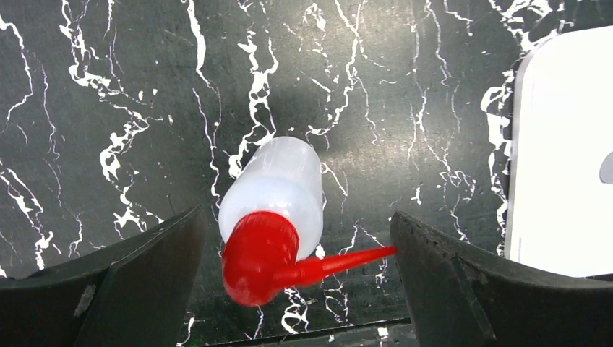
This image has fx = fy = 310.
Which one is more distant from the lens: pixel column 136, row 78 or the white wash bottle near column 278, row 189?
Of the two, pixel column 136, row 78 and the white wash bottle near column 278, row 189, the farther is pixel column 136, row 78.
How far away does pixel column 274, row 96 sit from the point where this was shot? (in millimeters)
The camera sees pixel column 274, row 96 at a depth of 247 mm.
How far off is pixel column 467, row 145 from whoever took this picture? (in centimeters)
Pixel column 467, row 145 has a depth from the camera of 26.1 cm.
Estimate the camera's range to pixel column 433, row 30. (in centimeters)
The distance from the camera to pixel column 433, row 30 is 23.3 cm.
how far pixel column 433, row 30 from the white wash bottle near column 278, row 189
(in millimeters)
The segment joining pixel column 433, row 30 and the white wash bottle near column 278, row 189 has a length of 177 mm.
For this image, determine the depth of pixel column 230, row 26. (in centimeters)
Measured from the camera, pixel column 230, row 26 is 23.1 cm away.
